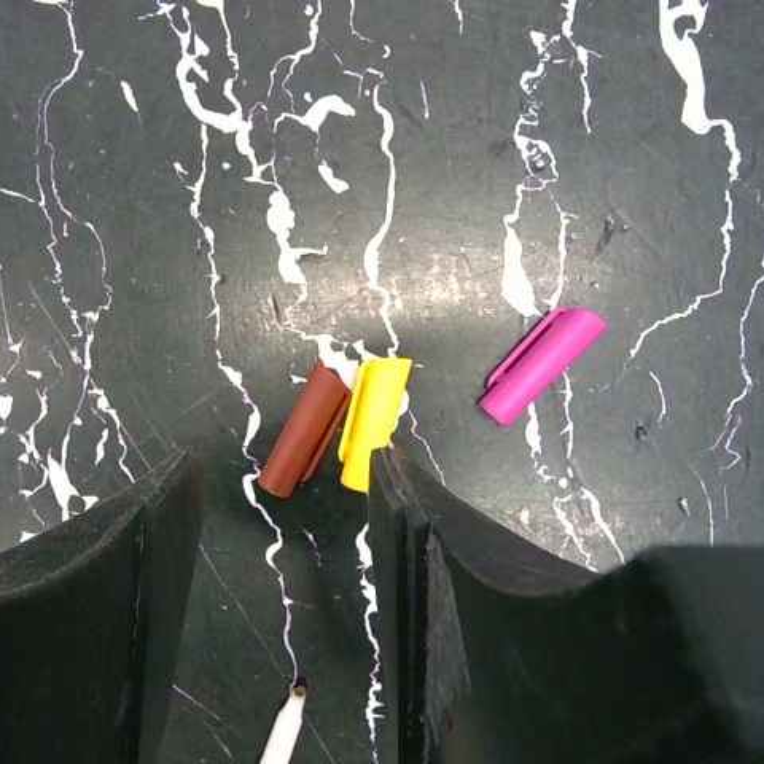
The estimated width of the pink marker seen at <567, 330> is 0.014 meters.
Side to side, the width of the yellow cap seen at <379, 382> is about 0.015 meters.
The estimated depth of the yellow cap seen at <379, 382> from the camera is 0.185 meters.
